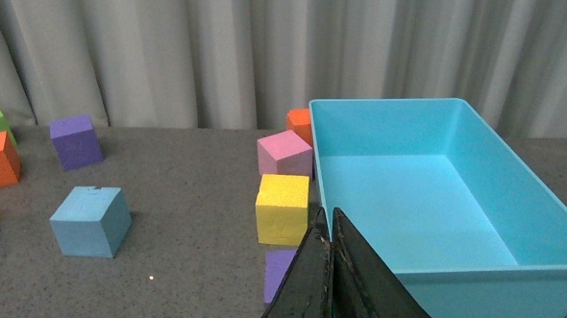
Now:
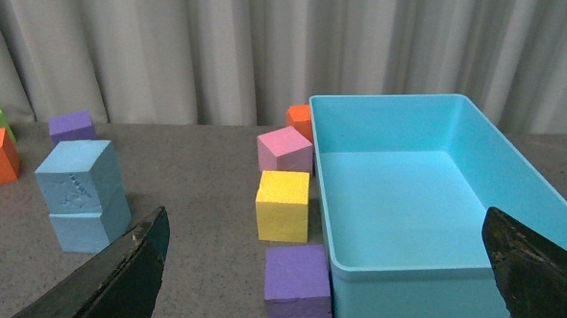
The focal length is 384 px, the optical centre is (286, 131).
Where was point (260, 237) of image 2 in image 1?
[260, 241]
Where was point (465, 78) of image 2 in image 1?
[464, 82]
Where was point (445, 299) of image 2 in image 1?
[444, 302]
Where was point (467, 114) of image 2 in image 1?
[466, 118]
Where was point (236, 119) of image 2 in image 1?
[237, 123]
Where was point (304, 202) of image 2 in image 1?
[303, 205]
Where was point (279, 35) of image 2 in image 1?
[279, 39]
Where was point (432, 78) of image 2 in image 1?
[431, 82]
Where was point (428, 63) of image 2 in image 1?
[427, 68]
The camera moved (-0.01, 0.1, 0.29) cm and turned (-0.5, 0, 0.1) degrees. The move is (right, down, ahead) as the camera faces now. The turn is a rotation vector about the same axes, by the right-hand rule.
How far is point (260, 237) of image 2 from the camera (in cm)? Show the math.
Same point in image 1: (260, 241)
Lens distortion: small
Without the rotation = (260, 241) rotated by (0.5, 0, -0.1) degrees = (260, 237)
Disparity in x = 260 - 260 = 0 px, too small to triangulate
Depth ~ 46.4 cm
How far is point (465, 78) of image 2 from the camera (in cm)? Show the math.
Same point in image 1: (464, 82)
Lens distortion: small
Without the rotation = (464, 82) rotated by (0.5, 0, -0.1) degrees = (464, 78)
Disparity in x = 464 - 465 = -1 px, too small to triangulate
Depth ~ 67.9 cm
